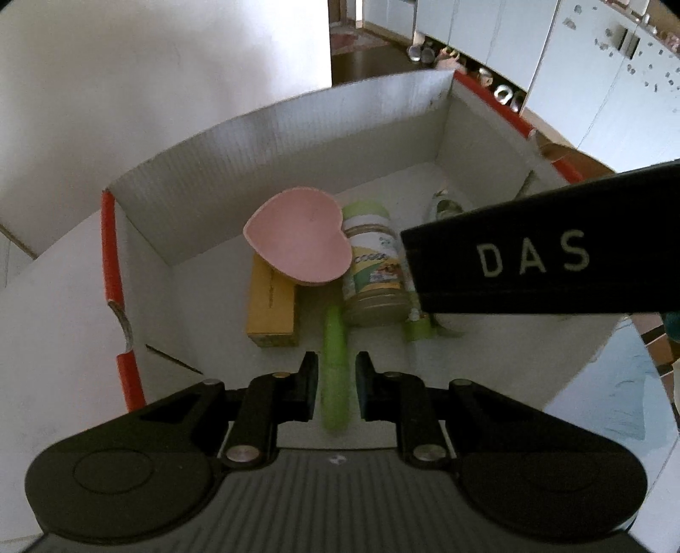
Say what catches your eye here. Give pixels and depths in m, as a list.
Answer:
- green stick [335,340]: 0.206 m
- green-lidded jar [374,272]: 0.195 m
- pink heart dish [298,238]: 0.196 m
- yellow carton [272,306]: 0.199 m
- small green bottle [419,330]: 0.206 m
- white box [276,141]: 0.201 m

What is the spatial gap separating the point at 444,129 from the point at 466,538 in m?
0.298

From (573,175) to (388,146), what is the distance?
154 millimetres

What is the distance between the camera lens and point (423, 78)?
0.202 m

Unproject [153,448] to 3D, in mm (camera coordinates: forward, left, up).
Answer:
(55, 40, -36)

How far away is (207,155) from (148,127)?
2.812ft

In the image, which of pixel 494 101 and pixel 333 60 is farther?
pixel 333 60

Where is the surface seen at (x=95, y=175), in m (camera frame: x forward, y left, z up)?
(0.757, 0.769, 0.341)

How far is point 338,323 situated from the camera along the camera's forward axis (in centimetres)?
21.1

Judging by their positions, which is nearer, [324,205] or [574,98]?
[324,205]

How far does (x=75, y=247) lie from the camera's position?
26.9 cm

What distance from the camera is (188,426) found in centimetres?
6.6

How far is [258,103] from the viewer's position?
93.8 cm

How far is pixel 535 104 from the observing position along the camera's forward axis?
53.46 inches

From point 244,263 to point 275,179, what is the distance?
71mm

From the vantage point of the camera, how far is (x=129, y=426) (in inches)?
2.38

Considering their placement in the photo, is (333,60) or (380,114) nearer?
(380,114)

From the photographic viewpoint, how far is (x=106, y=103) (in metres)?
0.609
